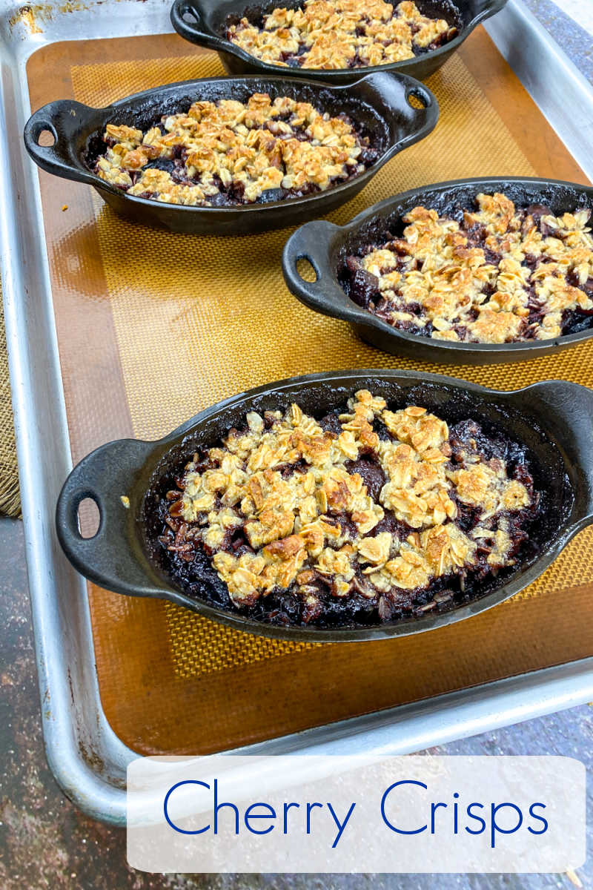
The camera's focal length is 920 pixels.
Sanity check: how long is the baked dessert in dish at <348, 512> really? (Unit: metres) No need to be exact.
That's around 0.15 m.

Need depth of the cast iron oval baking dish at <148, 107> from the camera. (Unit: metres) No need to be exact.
The depth is 0.49 m.

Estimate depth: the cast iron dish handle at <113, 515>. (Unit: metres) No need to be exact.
Roughly 0.33 m from the viewpoint.

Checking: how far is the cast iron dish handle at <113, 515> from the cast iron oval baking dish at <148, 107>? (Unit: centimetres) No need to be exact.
It's about 26 cm.

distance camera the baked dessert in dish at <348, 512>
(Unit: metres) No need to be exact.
Its depth is about 0.36 m.

